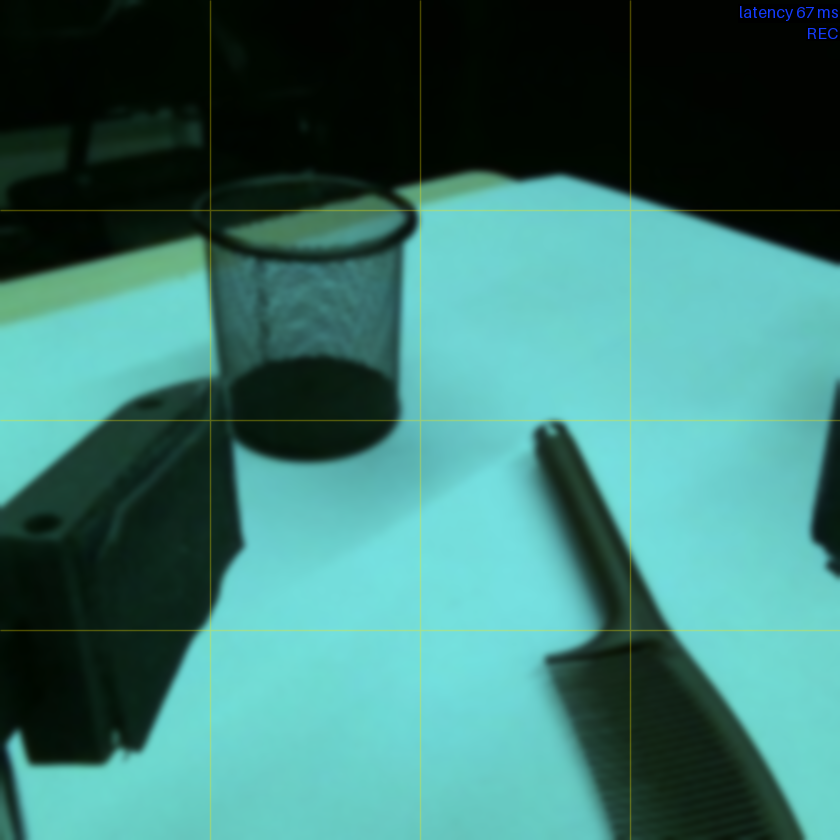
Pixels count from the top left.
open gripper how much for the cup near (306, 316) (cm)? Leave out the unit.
7.5
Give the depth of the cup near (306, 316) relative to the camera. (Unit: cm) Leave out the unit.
29.3
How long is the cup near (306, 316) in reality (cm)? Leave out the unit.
12.6
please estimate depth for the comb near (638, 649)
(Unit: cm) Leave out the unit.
24.9
